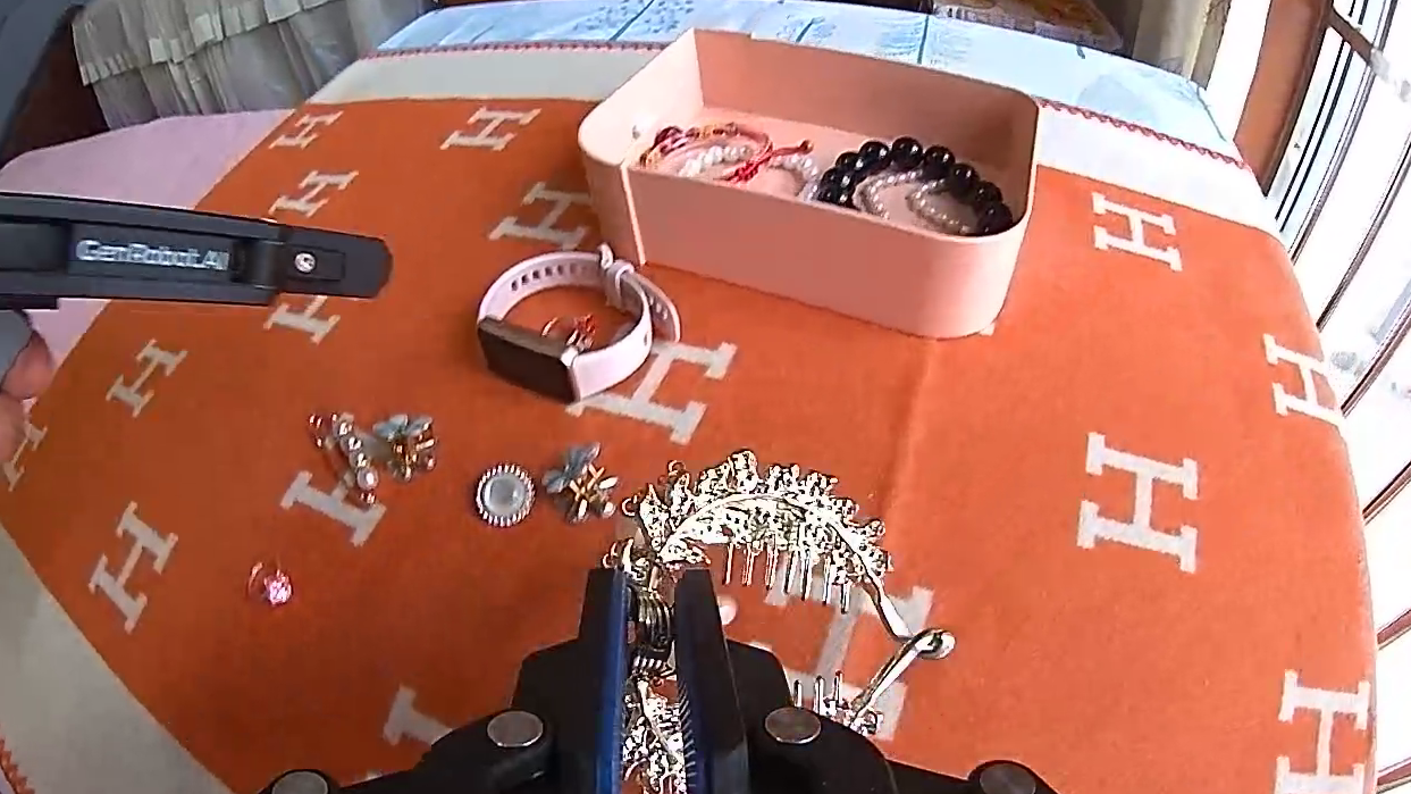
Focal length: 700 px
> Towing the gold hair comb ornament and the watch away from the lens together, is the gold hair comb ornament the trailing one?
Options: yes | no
yes
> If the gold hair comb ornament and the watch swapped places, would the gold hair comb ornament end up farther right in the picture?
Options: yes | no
no
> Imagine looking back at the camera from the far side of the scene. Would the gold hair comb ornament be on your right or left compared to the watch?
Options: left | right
left
